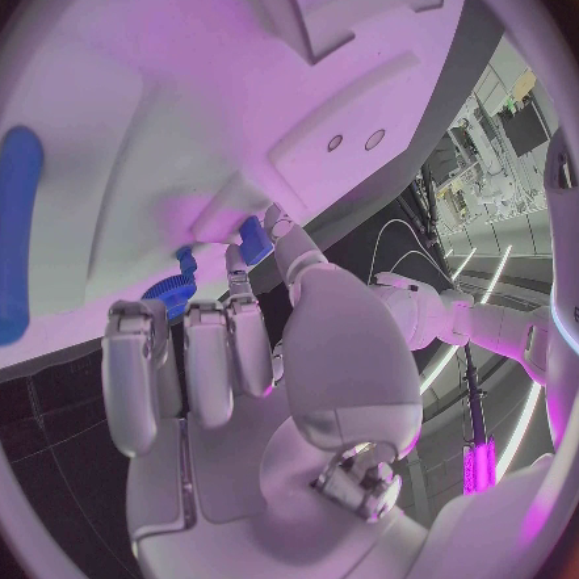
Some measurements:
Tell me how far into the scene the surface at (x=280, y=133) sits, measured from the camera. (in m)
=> From the viewpoint of this photo, the surface at (x=280, y=133) is 0.081m away.
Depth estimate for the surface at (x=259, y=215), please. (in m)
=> The distance between the lens and the surface at (x=259, y=215) is 0.132m.
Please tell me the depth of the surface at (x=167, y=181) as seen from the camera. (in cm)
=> The surface at (x=167, y=181) is at a depth of 6.4cm.
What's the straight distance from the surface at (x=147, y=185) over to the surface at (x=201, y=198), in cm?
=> The straight-line distance between the surface at (x=147, y=185) and the surface at (x=201, y=198) is 3.4cm.
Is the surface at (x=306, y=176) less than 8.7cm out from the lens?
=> No
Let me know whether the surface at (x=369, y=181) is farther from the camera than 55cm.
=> No
